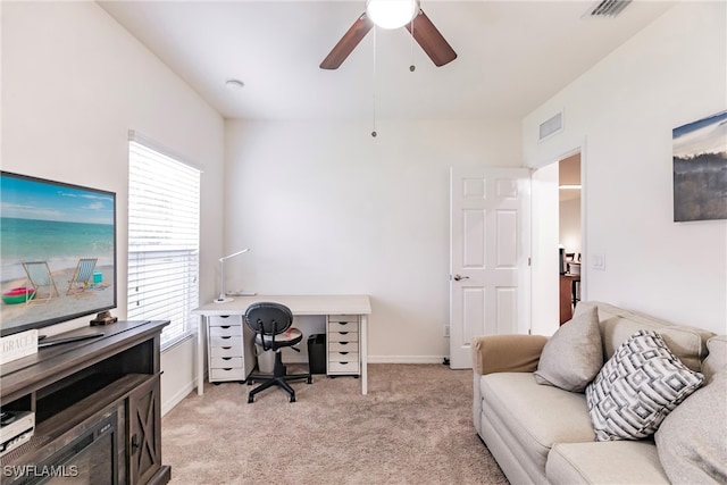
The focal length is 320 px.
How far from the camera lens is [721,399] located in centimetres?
116

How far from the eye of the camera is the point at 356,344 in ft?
10.3

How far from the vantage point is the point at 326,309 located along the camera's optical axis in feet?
9.50

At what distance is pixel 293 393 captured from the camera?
8.81ft

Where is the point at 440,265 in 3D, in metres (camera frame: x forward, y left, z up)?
(3.57, -0.84, -0.25)

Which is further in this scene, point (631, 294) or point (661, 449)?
point (631, 294)

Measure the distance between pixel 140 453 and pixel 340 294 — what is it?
7.11 ft

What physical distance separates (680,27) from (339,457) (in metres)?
3.17

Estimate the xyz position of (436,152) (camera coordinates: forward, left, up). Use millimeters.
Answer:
(3576, -809, 990)

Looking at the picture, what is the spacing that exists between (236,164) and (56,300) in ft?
7.86

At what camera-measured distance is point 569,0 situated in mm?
1767

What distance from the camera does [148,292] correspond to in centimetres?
235

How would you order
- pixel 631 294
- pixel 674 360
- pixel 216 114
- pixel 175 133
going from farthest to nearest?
1. pixel 216 114
2. pixel 175 133
3. pixel 631 294
4. pixel 674 360

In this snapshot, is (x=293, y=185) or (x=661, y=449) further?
(x=293, y=185)

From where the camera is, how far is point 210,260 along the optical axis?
3262 millimetres

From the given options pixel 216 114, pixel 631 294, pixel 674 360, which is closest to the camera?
pixel 674 360

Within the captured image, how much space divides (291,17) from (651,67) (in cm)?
219

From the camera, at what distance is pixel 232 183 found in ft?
11.7

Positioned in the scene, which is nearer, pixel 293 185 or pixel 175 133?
pixel 175 133

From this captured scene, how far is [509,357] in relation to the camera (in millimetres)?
2113

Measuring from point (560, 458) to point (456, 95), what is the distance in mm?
2750

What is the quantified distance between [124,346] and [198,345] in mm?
1476

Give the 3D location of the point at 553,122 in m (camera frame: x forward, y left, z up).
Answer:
(2.97, -1.74, 1.10)
